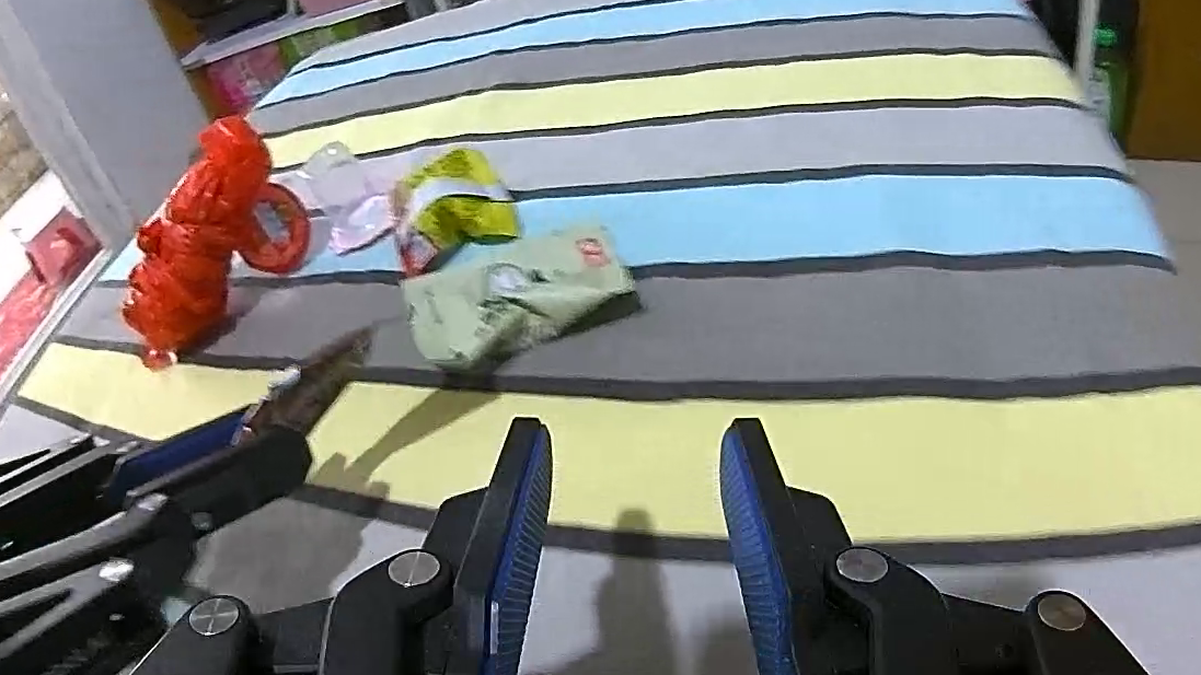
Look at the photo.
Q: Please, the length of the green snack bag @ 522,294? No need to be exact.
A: 3 inches
